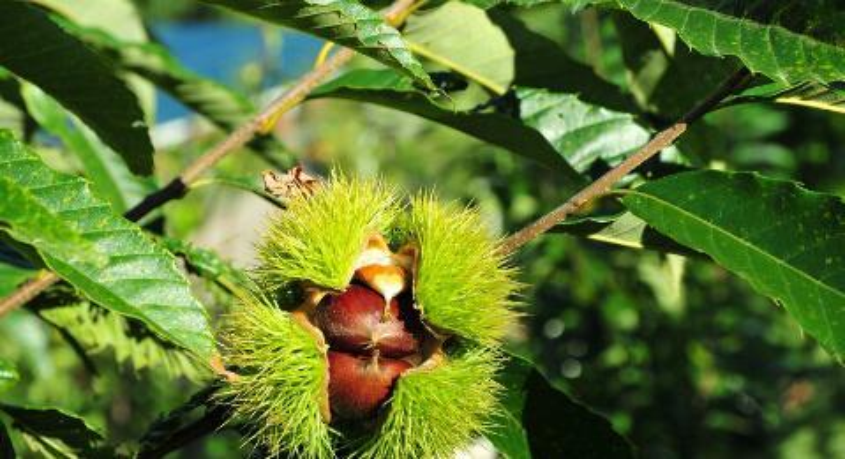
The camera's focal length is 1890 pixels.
Operator: Not the pixel distance, the real one: how far is the spiky green husk at [461, 272] from the green leaf at [448, 117]?
Options: 12.9 inches | 3.7 inches | 24.1 inches | 6.9 inches
Robot: 3.7 inches
Operator: Which of these two is further from the camera: the green leaf at [448, 117], the glossy brown nut at [364, 323]?
Options: the green leaf | the glossy brown nut
Robot: the green leaf
Operator: Please report the distance between the lens and the thin twig at [625, 165].
Options: 10.9 inches | 21.2 inches
Robot: 21.2 inches
Operator: Can you tell how far the spiky green husk at [461, 272] is from the camera?
Options: 5.3 inches | 2.7 inches | 10.3 inches | 20.0 inches
Robot: 20.0 inches
Operator: Tell me the distance from the viewpoint to pixel [355, 258].
Options: 37.7 inches | 10.8 inches | 20.2 inches | 70.4 inches
Robot: 20.2 inches
Operator: Quick check: how far is the thin twig at [625, 165] from the glossy brown nut at [364, 323]?
Options: 1.7 inches | 0.4 inches | 0.8 inches | 3.5 inches
Robot: 3.5 inches
Operator: How far does pixel [440, 274] lie from the point of view of this shot?
Options: 40.8 inches | 20.0 inches | 4.8 inches | 9.8 inches
Robot: 20.0 inches
Operator: Camera-to-pixel [263, 263] range?
Options: 20.5 inches | 40.7 inches | 80.9 inches | 160.8 inches
Robot: 20.5 inches
